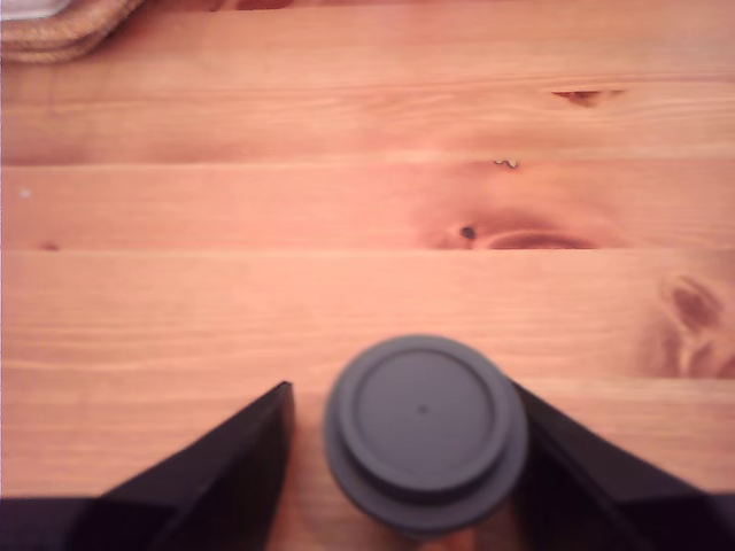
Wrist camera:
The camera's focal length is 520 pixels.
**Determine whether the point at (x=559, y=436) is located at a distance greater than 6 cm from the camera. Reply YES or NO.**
YES.

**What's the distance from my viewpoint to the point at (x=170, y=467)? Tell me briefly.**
The depth is 9.0 cm.

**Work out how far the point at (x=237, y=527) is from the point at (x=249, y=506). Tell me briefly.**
Roughly 0.6 cm in a straight line.

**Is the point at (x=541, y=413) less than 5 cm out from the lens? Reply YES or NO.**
NO.

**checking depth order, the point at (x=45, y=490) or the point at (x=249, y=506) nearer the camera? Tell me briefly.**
the point at (x=249, y=506)

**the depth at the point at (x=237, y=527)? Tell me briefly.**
Roughly 9.5 cm from the viewpoint.

